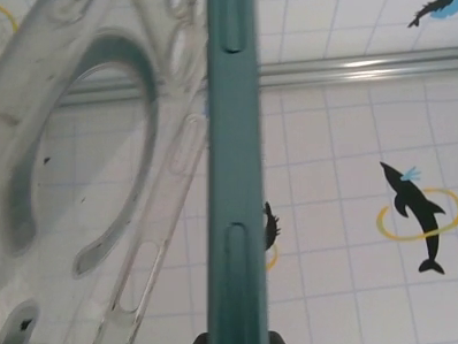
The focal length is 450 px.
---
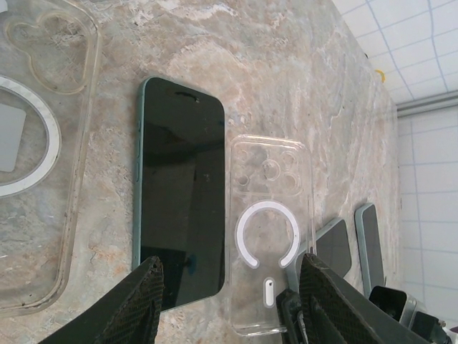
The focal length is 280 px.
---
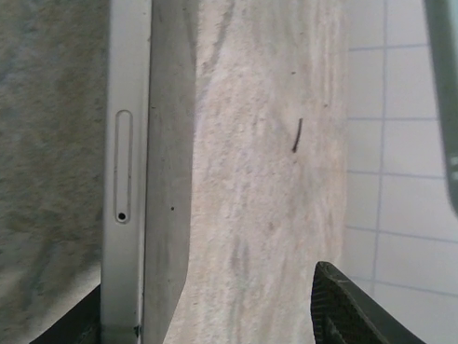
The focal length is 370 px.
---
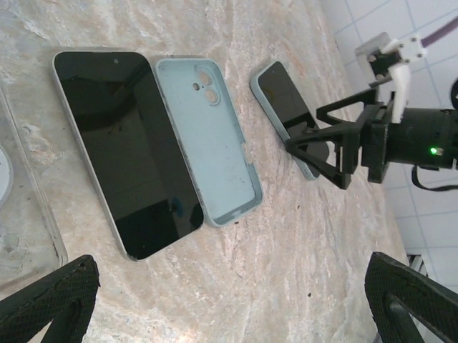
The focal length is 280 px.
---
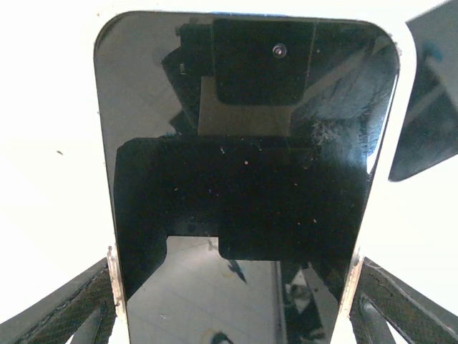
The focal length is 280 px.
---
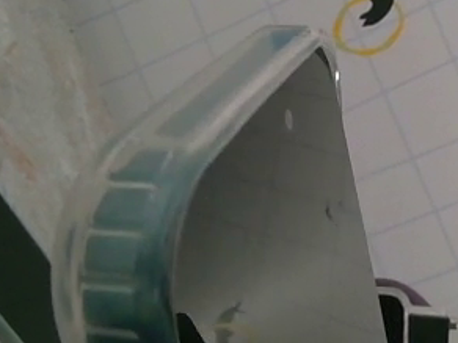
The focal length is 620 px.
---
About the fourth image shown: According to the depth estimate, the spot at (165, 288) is 20.0 centimetres from the camera.
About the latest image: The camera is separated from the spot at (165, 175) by 6.5 centimetres.
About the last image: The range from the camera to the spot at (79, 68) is 66.2 centimetres.
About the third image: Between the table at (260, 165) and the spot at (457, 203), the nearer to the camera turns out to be the spot at (457, 203).
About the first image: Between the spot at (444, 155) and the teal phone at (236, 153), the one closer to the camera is the teal phone at (236, 153).
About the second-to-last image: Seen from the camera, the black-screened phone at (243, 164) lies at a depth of 8.0 centimetres.
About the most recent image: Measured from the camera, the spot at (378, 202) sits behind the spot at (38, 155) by 14.9 centimetres.
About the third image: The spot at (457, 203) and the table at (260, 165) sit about 10.1 centimetres from each other.
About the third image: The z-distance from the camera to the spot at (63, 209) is 9.5 centimetres.
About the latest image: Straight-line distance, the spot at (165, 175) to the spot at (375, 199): 64.9 centimetres.
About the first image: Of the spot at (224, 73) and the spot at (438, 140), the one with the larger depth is the spot at (438, 140).
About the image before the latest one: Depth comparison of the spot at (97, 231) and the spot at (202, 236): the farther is the spot at (97, 231).
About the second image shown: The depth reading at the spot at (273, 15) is 31.2 centimetres.
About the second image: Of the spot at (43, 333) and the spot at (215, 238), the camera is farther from the spot at (215, 238).
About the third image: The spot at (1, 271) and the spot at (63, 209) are 2.0 centimetres apart.
